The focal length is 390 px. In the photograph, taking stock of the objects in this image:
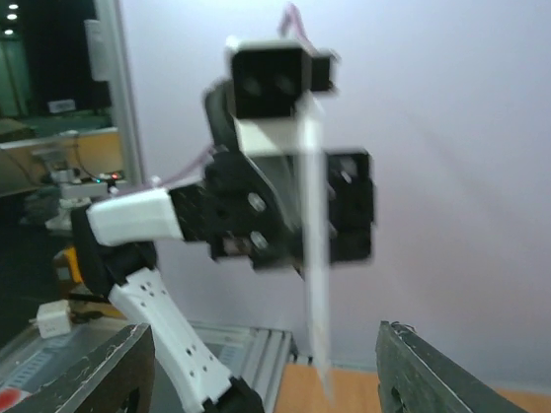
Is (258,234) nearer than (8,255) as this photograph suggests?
Yes

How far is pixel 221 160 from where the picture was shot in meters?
0.220

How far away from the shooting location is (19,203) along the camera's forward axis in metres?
3.461

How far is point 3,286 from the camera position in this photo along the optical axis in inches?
95.08

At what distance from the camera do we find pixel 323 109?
2.116 feet

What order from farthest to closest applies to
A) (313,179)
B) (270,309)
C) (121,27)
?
1. (270,309)
2. (121,27)
3. (313,179)

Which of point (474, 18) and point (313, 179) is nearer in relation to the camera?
point (313, 179)

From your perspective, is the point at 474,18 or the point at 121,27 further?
the point at 121,27

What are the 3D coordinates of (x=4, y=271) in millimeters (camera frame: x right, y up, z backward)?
(-1874, -451, -2596)

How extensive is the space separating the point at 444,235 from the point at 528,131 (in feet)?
0.668

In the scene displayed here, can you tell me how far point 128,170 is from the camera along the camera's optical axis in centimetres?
74.8

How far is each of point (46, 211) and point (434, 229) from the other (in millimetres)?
3572

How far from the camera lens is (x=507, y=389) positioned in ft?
2.238

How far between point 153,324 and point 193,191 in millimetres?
232

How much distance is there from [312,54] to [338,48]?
1.450 feet

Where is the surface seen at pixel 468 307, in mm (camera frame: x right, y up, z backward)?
(351, -183, -712)

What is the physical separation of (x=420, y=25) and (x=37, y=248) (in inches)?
124.83

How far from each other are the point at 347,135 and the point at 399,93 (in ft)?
0.338

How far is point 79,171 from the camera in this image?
0.854 metres

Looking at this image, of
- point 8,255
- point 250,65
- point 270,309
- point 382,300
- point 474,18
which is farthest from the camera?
point 8,255

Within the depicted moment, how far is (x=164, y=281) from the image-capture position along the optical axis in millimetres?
842

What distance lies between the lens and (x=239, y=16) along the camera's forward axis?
62.4 cm

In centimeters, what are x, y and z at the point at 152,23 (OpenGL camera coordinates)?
(-21.1, 31.5, -65.7)
